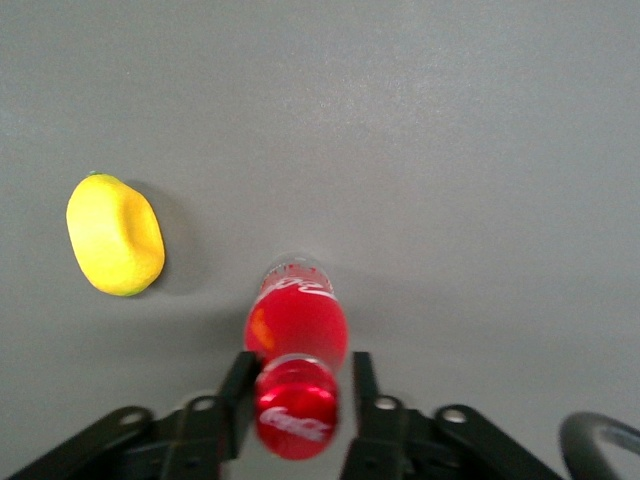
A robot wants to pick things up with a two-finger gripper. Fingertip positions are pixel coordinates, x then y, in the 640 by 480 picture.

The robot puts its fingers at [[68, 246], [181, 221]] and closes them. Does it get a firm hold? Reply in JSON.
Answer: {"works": true}

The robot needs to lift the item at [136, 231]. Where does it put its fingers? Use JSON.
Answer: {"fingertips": [[104, 169], [143, 296]]}

